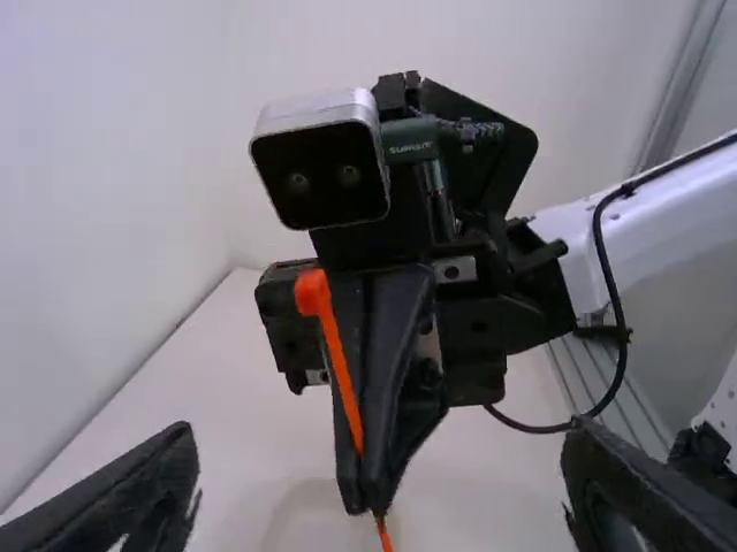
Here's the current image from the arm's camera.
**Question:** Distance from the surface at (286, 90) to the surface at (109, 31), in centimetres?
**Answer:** 34.2 cm.

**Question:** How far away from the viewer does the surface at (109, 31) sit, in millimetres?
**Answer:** 548 mm.

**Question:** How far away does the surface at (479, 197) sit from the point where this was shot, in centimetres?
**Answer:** 25.5 cm.

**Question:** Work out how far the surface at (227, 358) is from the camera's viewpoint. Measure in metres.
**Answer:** 0.727 m.

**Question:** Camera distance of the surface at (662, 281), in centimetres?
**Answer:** 87.0 cm.

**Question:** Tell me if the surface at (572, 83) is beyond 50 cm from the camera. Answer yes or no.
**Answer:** Yes.

